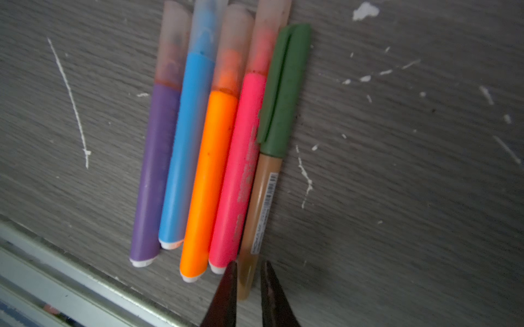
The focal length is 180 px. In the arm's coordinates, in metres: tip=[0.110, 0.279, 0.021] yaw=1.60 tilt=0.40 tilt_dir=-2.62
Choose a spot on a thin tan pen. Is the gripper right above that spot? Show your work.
Thin tan pen: at (259, 212)
Where the gripper would land: (255, 268)
Gap right in the picture ≈ 0.002 m
Gap up in the picture ≈ 0.029 m
Picture right, in the arm's axes = (cos(yaw), sin(yaw)) = (cos(1.60), sin(1.60)) = (-0.029, 1.000)
Picture up, in the arm's axes = (-sin(yaw), cos(yaw)) = (-1.000, -0.029)
Move = gap right * picture right + gap up * picture up = 0.002 * (-0.029, 1.000) + 0.029 * (-1.000, -0.029) = (-0.029, 0.001) m
New position = tip + move = (0.110, 0.279) + (-0.029, 0.001) = (0.081, 0.280) m
Distance to move = sqrt((-0.029)^2 + 0.001^2) = 0.029 m
Lined up (within 0.02 m)? 0.029 >= 0.02, so no
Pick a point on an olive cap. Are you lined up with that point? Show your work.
Olive cap: at (283, 93)
Where the gripper would land: (255, 268)
Gap right in the picture ≈ 0.012 m
Gap up in the picture ≈ 0.082 m
Picture right, in the arm's axes = (cos(yaw), sin(yaw)) = (cos(1.60), sin(1.60)) = (-0.029, 1.000)
Picture up, in the arm's axes = (-sin(yaw), cos(yaw)) = (-1.000, -0.029)
Move = gap right * picture right + gap up * picture up = 0.012 * (-0.029, 1.000) + 0.082 * (-1.000, -0.029) = (-0.082, 0.010) m
New position = tip + move = (0.110, 0.279) + (-0.082, 0.010) = (0.028, 0.289) m
Distance to move = sqrt((-0.082)^2 + 0.010^2) = 0.083 m
Lined up (within 0.02 m)? 0.083 >= 0.02, so no
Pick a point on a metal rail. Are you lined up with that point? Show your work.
Metal rail: at (56, 269)
Where the gripper would land: (255, 268)
Gap right in the picture ≈ -0.148 m
Gap up in the picture ≈ -0.026 m
Picture right, in the arm's axes = (cos(yaw), sin(yaw)) = (cos(1.60), sin(1.60)) = (-0.029, 1.000)
Picture up, in the arm's axes = (-sin(yaw), cos(yaw)) = (-1.000, -0.029)
Move = gap right * picture right + gap up * picture up = -0.148 * (-0.029, 1.000) + (-0.026) * (-1.000, -0.029) = (0.030, -0.147) m
New position = tip + move = (0.110, 0.279) + (0.030, -0.147) = (0.140, 0.132) m
Distance to move = sqrt(0.030^2 + (-0.147)^2) = 0.150 m
Lined up (within 0.02 m)? 0.150 >= 0.02, so no
